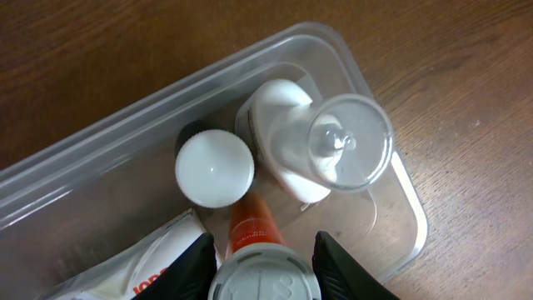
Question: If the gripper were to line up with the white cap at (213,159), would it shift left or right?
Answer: left

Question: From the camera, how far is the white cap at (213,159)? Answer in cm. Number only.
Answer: 10.1

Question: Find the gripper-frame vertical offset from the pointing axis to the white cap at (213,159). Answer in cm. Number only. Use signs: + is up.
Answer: 2.5

